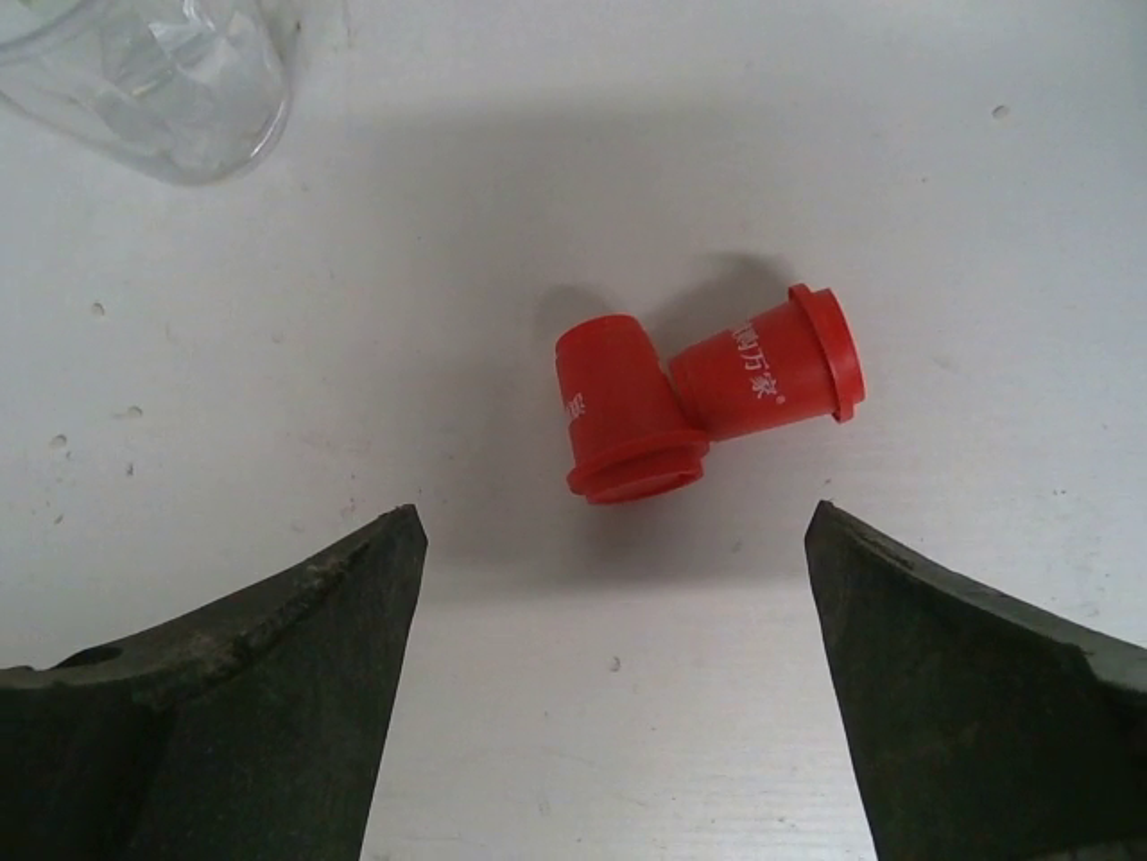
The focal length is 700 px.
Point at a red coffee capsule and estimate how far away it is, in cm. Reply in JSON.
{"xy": [782, 368], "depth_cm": 16.4}
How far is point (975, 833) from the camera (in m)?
0.077
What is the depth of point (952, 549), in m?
0.186
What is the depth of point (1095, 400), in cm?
18.7
